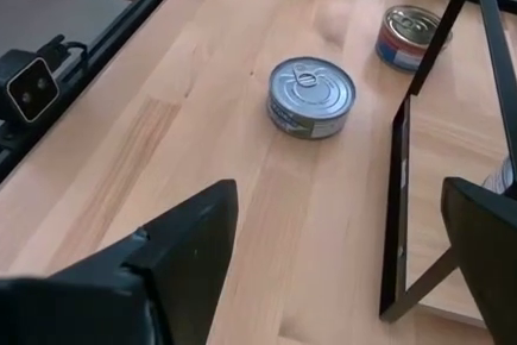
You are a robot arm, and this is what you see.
Forward gap along the tool axis between gripper tips and the blue-and-red-labelled tin at (410,23) in mm?
Answer:
381 mm.
Would you need to slide right to line up with the blue-and-red-labelled tin at (410,23)? (yes/no)
Answer:
Yes.
How far should I advance the hand so its fingertips are level with the silver lid at (311,87) in mm?
Answer:
272 mm.
Is it an upward or downward move in the gripper's image to point at the blue-and-red-labelled tin at (410,23)?
Answer:
Up.
Side offset from my fingertips to the silver lid at (311,87) in mm?
Answer:
Left by 4 mm.
